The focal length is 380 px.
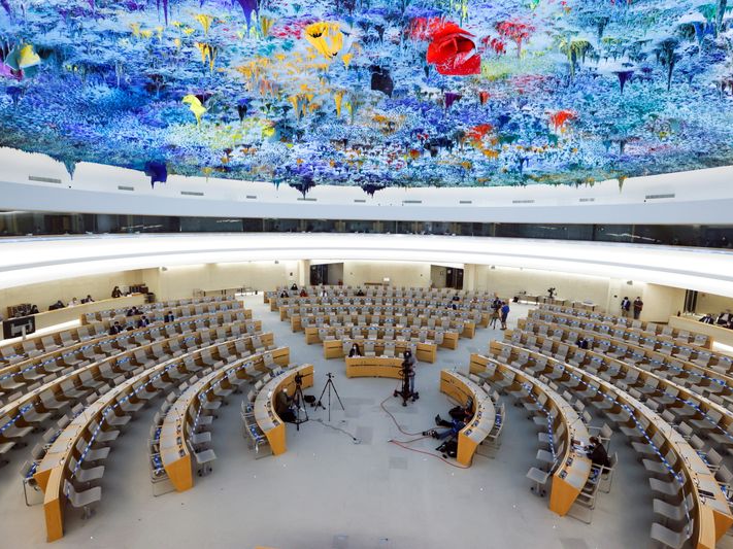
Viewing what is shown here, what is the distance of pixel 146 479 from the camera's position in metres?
7.58

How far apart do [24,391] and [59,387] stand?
2.21 meters

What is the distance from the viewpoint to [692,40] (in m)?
6.22

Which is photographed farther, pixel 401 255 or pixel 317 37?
pixel 401 255

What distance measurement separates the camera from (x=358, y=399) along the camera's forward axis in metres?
11.3

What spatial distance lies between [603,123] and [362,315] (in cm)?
1189

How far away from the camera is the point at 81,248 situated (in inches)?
636

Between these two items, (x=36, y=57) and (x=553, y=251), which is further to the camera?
(x=553, y=251)

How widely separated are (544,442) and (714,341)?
1379 cm

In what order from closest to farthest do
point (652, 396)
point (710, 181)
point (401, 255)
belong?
point (652, 396) < point (710, 181) < point (401, 255)

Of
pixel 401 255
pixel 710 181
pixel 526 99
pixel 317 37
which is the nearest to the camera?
pixel 317 37

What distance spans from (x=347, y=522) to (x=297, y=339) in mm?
10622

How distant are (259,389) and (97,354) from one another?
6794 millimetres

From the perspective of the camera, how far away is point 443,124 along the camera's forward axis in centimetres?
1111

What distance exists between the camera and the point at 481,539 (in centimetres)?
632

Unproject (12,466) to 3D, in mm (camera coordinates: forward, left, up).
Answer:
(7767, 7301, -3959)

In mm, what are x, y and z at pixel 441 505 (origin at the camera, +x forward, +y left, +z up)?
(7103, -1402, -4312)

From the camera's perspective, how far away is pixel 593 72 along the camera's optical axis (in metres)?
7.53

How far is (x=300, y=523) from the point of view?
6.57m

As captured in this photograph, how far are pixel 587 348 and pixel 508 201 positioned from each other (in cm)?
1087

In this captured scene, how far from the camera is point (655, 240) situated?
1696 centimetres

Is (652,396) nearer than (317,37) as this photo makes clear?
No

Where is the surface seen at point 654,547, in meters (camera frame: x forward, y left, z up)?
(6.19, -4.65, -4.42)
